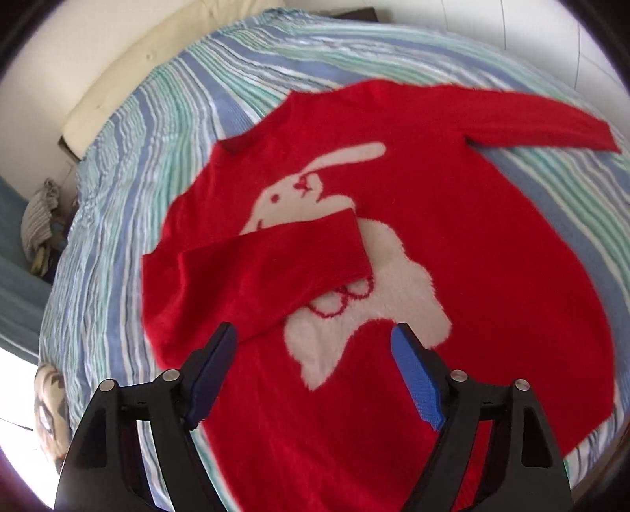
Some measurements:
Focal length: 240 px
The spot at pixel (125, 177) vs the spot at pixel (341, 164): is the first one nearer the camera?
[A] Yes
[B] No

[B]

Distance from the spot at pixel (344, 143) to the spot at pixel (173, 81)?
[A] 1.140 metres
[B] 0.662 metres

[A]

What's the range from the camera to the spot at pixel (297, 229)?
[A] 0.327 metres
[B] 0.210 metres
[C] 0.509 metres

[B]

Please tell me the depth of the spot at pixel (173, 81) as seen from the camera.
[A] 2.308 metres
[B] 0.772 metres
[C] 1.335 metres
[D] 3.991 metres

[B]

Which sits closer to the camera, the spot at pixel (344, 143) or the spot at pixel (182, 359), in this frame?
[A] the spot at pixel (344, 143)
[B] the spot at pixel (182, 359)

[B]

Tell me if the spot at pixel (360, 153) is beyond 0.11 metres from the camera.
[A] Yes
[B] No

[A]

